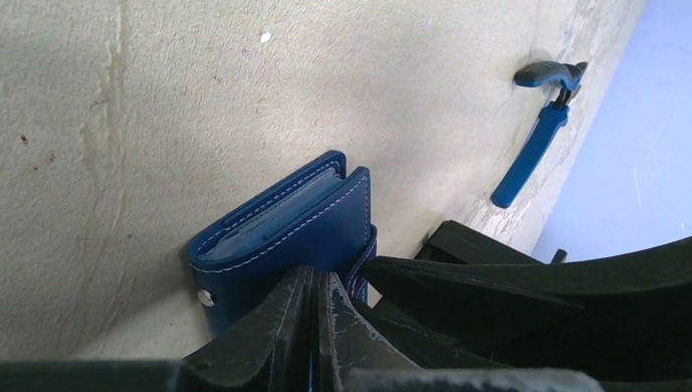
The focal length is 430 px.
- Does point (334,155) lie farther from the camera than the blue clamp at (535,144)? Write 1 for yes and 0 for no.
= 0
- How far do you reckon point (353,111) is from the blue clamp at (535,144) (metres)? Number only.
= 0.278
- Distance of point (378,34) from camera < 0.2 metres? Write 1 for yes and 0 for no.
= 1
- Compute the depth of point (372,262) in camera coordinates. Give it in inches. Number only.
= 7.3
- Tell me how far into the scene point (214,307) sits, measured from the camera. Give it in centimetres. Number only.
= 13.3
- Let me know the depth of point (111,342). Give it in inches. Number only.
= 4.8
